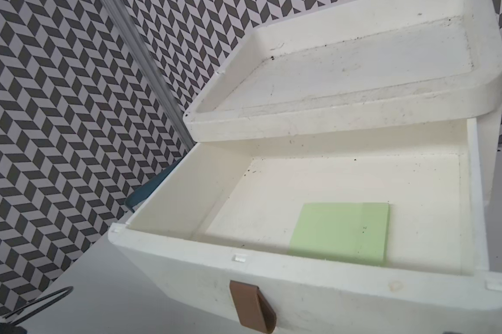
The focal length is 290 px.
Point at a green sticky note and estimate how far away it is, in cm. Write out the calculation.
Pixel: (340, 231)
Edges: (295, 226), (386, 234)
Size in the image = sqrt((386 - 295)^2 + (234 - 226)^2) = 91 px
True size ≈ 7.5 cm
Distance from the camera = focal length * true size / size in the image = 290 * 7.5 / 91 = 23.9 cm
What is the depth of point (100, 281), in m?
0.527
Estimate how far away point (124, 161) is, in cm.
74.8
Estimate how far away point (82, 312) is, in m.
0.481
